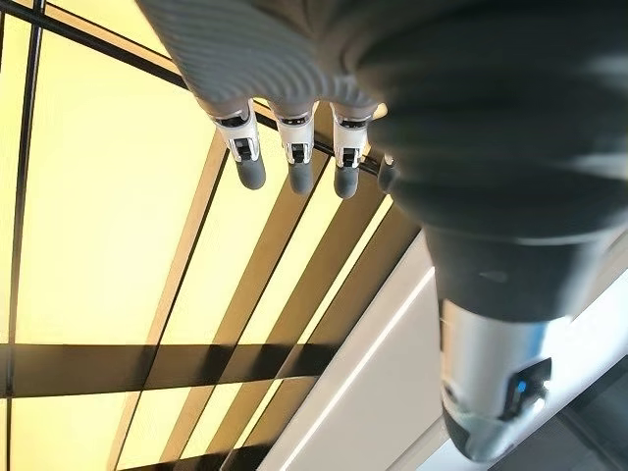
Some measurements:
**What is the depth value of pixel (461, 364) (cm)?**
7.5

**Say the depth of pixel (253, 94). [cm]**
9.1

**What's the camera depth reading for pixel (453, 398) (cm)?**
8.0

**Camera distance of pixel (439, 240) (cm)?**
6.6

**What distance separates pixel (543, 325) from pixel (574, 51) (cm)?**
4.8

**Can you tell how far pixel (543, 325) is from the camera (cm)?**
6.3

